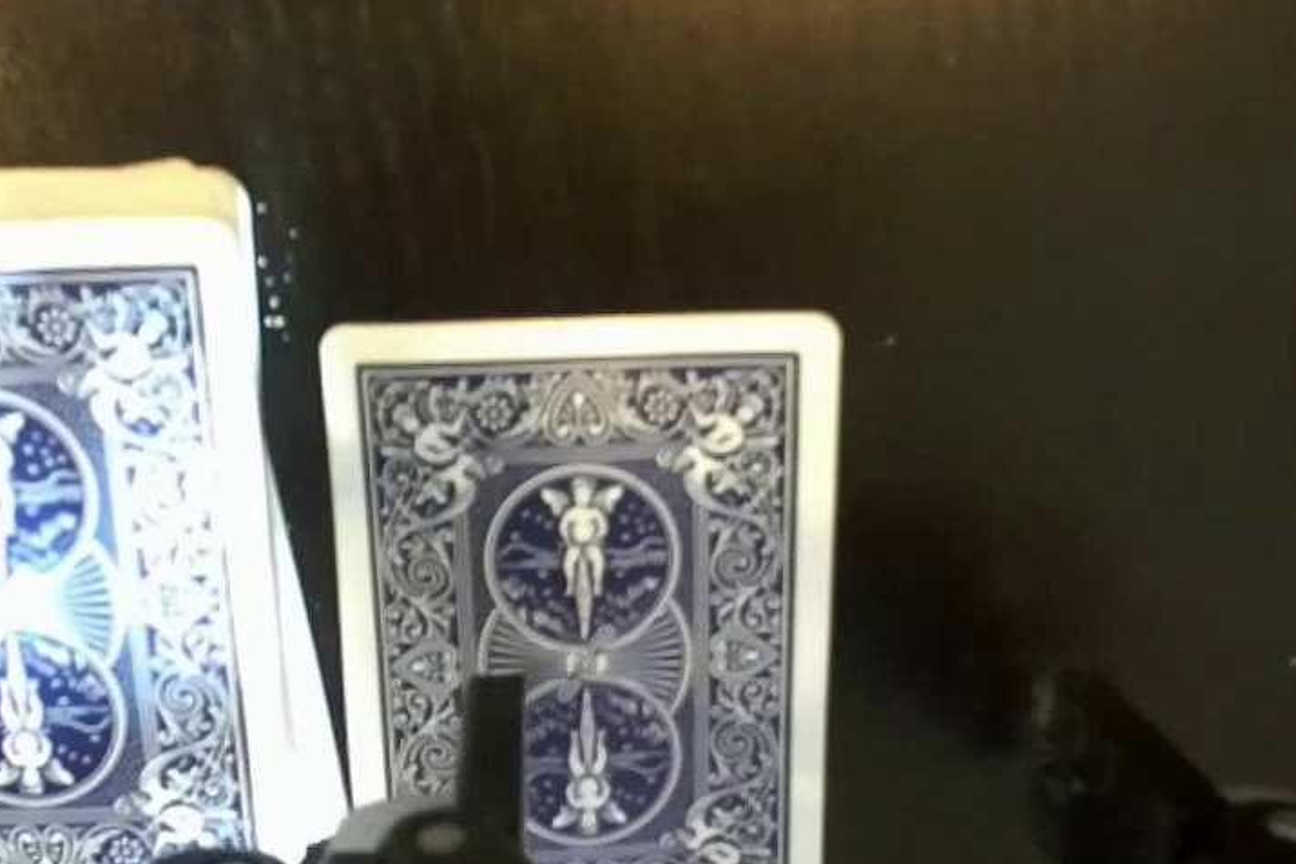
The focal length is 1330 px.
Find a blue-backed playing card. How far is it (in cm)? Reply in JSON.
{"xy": [582, 464], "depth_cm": 16.8}
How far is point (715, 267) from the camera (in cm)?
16.2
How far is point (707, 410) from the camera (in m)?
0.17
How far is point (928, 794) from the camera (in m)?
0.18
